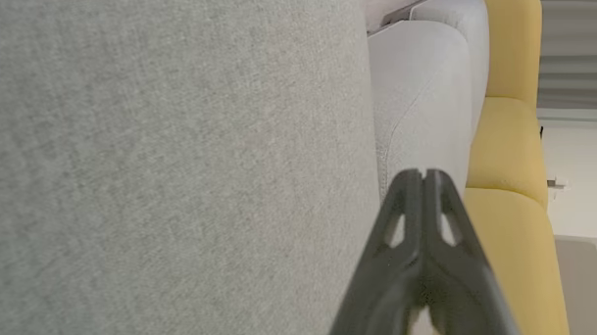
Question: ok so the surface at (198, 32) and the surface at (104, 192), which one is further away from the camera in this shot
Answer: the surface at (198, 32)

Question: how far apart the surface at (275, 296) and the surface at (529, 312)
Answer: 1.031 meters

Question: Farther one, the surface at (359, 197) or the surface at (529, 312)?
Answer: the surface at (529, 312)

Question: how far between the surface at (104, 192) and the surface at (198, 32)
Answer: 0.066 meters

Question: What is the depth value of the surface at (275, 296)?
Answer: 0.241 meters

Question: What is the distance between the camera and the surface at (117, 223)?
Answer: 0.155 meters

